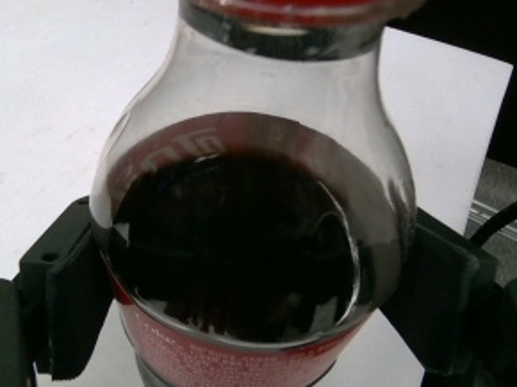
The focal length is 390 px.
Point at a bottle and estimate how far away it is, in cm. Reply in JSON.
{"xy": [254, 195], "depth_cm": 6.4}
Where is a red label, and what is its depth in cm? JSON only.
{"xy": [230, 375], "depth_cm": 7.9}
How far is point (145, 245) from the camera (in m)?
0.07
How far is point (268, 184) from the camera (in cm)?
6.4
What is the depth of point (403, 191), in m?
0.07
